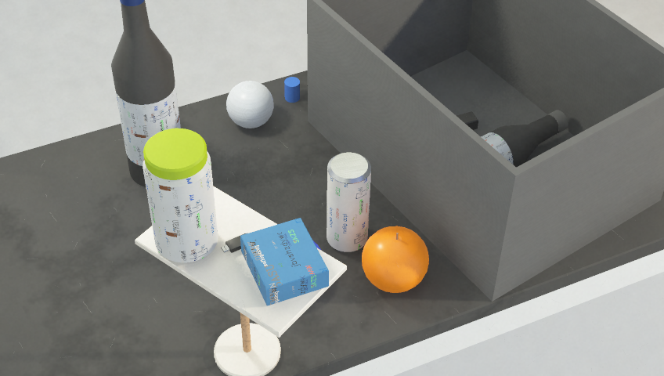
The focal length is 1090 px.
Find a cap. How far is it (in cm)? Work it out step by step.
Location: (292, 89)
Endpoints: (292, 77), (292, 102)
Size in pixels = 102 - 77 = 25 px
True size ≈ 3.6 cm
Distance = focal length * true size / size in pixels = 1090 * 3.6 / 25 = 157.0 cm
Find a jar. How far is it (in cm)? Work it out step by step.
Location: (180, 194)
Endpoints: (148, 199), (213, 191)
Size in pixels = sqrt((213 - 148)^2 + (199 - 191)^2) = 65 px
True size ≈ 6.4 cm
Distance = focal length * true size / size in pixels = 1090 * 6.4 / 65 = 107.3 cm
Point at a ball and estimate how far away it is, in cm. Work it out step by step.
Location: (250, 104)
Endpoints: (249, 81), (249, 128)
Size in pixels = 128 - 81 = 47 px
True size ≈ 6.5 cm
Distance = focal length * true size / size in pixels = 1090 * 6.5 / 47 = 150.7 cm
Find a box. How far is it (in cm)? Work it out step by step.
Location: (284, 261)
Endpoints: (251, 271), (317, 250)
Size in pixels = sqrt((317 - 251)^2 + (271 - 250)^2) = 69 px
True size ≈ 7.1 cm
Distance = focal length * true size / size in pixels = 1090 * 7.1 / 69 = 112.2 cm
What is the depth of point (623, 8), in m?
3.229
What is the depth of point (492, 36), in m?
1.609
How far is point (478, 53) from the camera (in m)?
1.655
